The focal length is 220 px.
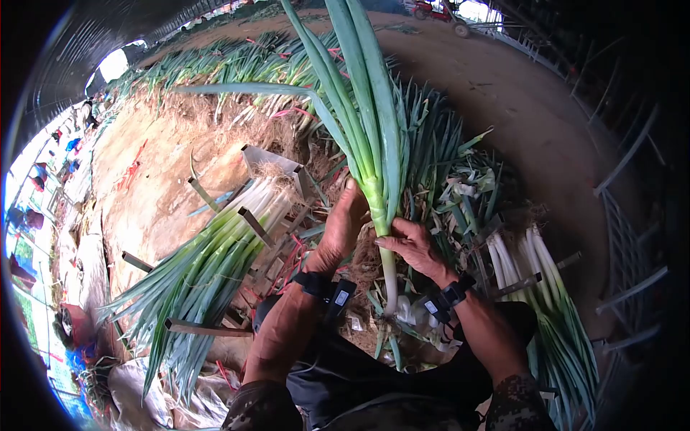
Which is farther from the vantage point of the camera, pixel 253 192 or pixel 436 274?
pixel 253 192

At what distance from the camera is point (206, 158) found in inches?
50.43

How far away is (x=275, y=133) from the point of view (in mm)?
1127

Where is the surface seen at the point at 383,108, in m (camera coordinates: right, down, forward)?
(0.061, -0.155, 0.294)

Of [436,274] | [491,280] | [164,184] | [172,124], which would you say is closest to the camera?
[436,274]

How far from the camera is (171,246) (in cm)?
96.7

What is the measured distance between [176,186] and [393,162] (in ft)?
4.83

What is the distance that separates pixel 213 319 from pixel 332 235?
1.671 ft

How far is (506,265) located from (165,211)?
1797 millimetres

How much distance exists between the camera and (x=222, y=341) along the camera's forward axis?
0.73 metres

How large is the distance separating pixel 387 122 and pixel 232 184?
1.08 meters

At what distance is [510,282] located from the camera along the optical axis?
0.57 metres

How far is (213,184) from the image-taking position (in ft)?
3.80

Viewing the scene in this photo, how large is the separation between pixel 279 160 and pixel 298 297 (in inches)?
24.28

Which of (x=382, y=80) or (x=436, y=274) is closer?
(x=382, y=80)

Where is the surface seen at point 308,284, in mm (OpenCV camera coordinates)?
(-53, 111, 335)

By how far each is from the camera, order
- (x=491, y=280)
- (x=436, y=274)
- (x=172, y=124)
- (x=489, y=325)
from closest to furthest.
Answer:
1. (x=489, y=325)
2. (x=436, y=274)
3. (x=491, y=280)
4. (x=172, y=124)

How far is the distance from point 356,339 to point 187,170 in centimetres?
147.5

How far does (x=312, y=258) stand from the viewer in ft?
1.18

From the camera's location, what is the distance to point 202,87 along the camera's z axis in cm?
29.6

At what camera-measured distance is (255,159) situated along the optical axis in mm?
857

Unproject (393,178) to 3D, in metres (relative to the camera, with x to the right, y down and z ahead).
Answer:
(0.081, -0.056, 0.341)
